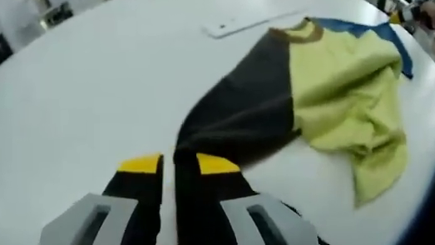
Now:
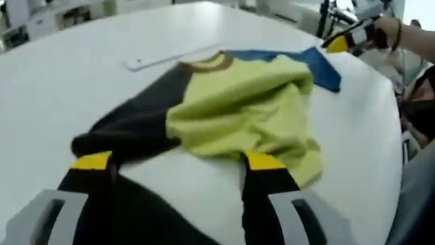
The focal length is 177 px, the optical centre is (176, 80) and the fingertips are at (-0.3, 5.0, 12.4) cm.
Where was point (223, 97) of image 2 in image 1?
[342, 77]
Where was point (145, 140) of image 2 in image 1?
[272, 136]
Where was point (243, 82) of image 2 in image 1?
[360, 60]
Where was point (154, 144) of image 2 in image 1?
[277, 138]
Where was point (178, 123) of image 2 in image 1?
[303, 111]
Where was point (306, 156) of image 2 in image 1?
[398, 150]
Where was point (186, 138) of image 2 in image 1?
[308, 129]
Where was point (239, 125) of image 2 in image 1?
[346, 111]
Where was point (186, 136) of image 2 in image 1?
[308, 126]
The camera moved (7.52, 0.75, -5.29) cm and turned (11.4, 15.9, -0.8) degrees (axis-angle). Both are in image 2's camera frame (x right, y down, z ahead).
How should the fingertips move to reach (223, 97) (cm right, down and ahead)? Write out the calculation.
In image 1: (342, 77)
Lens distortion: too large to triangulate
Depth ≈ 21.9 cm
Right of the camera ≈ 6.0 cm
Down from the camera ≈ 2.2 cm
From the fingertips = (right, down, depth) - fingertips = (6.0, 2.2, 21.9) - (-0.3, 5.0, 12.4) = (6.3, -2.8, 9.5) cm
If I closed now, would that point be between the fingertips? no
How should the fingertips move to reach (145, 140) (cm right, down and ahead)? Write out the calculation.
In image 1: (272, 136)
Lens distortion: too large to triangulate
Depth ≈ 18.2 cm
Right of the camera ≈ -3.3 cm
Down from the camera ≈ 6.5 cm
From the fingertips = (right, down, depth) - fingertips = (-3.3, 6.5, 18.2) - (-0.3, 5.0, 12.4) = (-3.0, 1.5, 5.8) cm
If I closed now, would that point be between the fingertips? no
